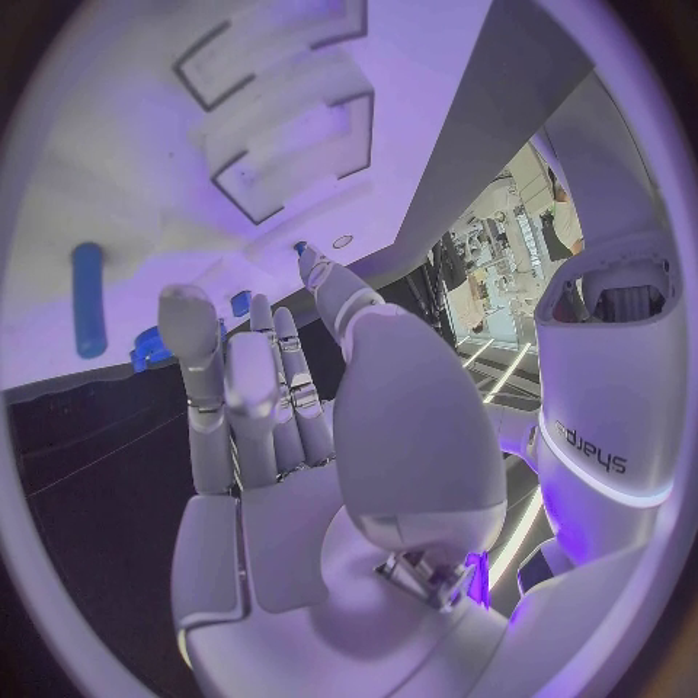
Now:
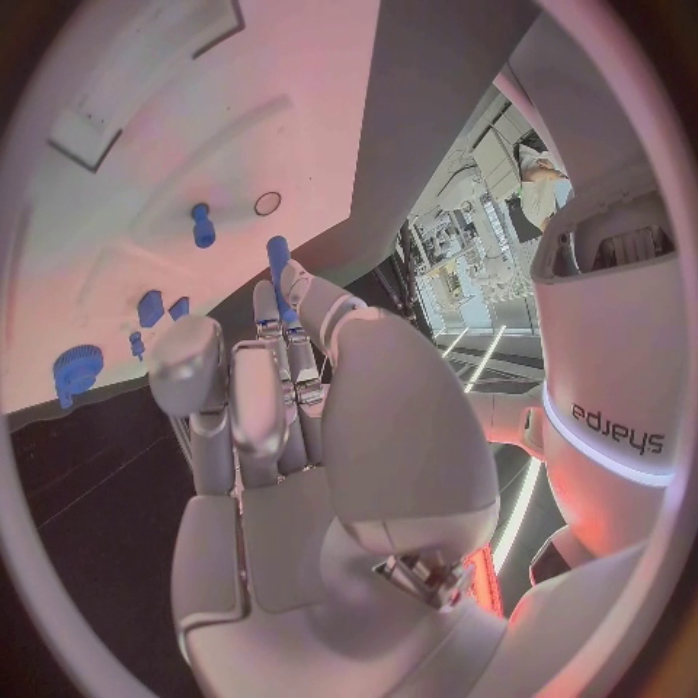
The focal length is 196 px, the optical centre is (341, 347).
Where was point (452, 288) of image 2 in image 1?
[480, 297]
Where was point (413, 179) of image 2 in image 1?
[448, 216]
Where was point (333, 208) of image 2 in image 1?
[383, 238]
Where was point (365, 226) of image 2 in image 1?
[405, 247]
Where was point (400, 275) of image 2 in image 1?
[429, 283]
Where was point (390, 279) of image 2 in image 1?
[419, 286]
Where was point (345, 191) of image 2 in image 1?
[395, 229]
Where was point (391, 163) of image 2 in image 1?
[432, 209]
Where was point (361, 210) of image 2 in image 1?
[404, 238]
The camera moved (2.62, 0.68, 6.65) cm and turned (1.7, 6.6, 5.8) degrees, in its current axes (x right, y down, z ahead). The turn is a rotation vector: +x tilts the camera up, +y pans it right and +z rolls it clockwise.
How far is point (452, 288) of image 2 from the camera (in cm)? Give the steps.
Same point in image 1: (480, 297)
Lens distortion: too large to triangulate
Depth ~ 285.8 cm
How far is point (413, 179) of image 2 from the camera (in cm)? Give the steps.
Same point in image 1: (448, 216)
Lens distortion: too large to triangulate
Depth ~ 22.4 cm
